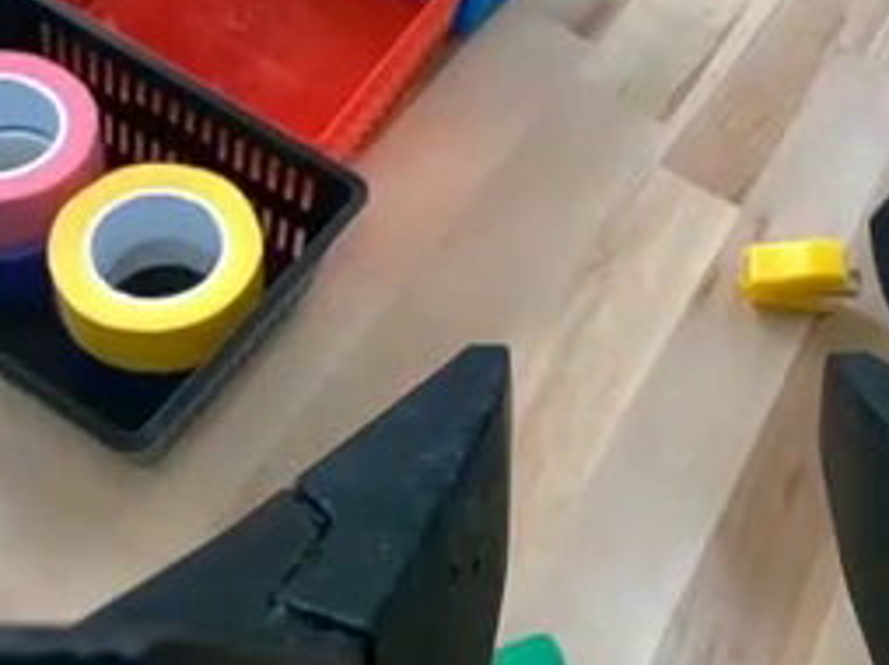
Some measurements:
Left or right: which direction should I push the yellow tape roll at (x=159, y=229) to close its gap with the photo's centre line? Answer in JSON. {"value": "right"}
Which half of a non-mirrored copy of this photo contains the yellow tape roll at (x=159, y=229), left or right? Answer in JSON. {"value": "left"}
